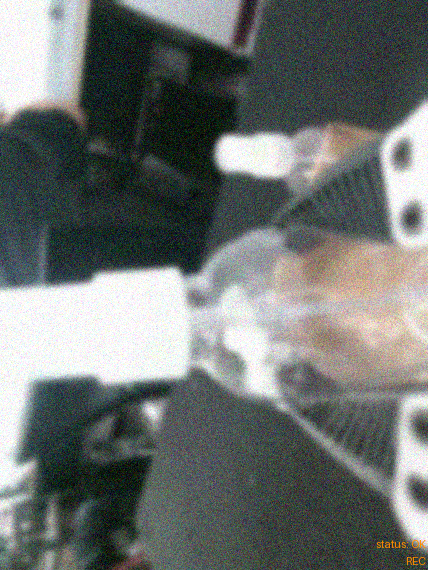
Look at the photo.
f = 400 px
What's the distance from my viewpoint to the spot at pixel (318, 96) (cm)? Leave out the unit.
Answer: 33.3
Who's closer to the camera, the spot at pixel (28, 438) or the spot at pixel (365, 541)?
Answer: spot at pixel (365, 541)
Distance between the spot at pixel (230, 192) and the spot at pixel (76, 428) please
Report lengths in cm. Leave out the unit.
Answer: 58.2
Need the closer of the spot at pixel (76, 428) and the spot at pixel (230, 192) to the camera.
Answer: spot at pixel (230, 192)
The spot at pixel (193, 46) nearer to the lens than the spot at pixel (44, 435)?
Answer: no
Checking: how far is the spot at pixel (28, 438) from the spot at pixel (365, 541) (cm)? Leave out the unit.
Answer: 59.4
